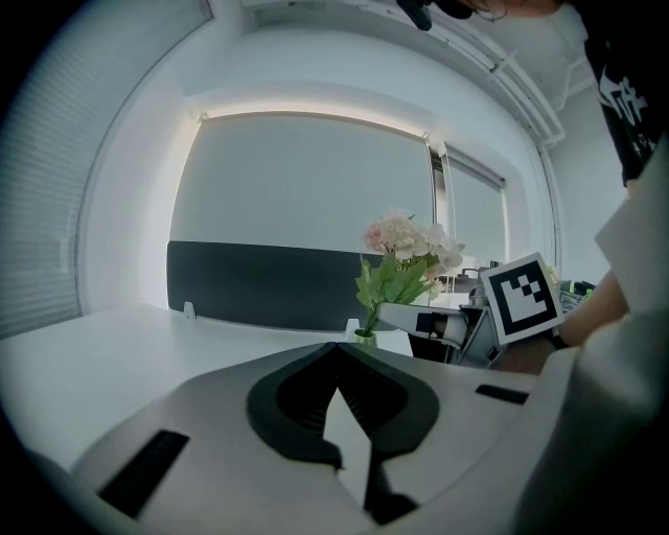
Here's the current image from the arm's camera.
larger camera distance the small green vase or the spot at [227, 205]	the spot at [227, 205]
